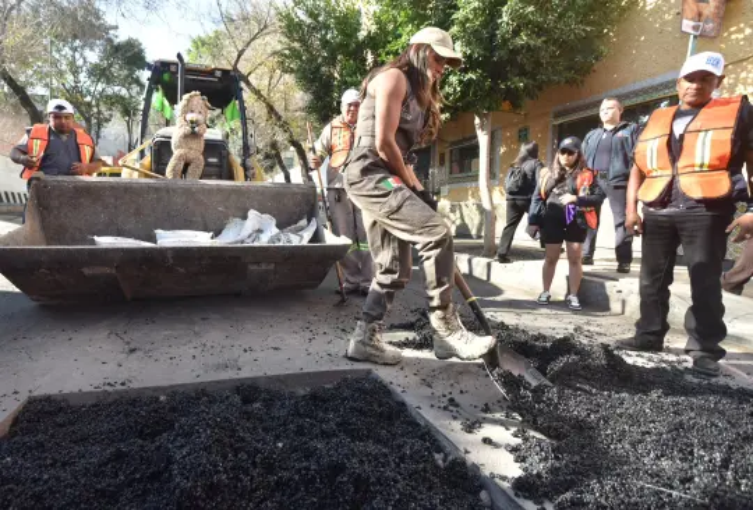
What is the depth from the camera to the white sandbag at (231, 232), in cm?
423.8
